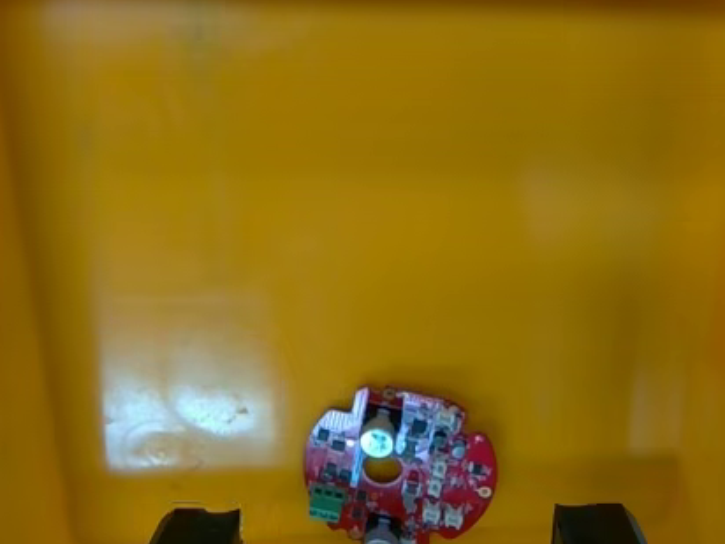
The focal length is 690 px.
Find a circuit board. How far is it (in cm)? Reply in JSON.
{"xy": [398, 483], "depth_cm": 32.7}
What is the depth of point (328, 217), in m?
0.289
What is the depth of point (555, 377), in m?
0.326
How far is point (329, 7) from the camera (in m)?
0.260
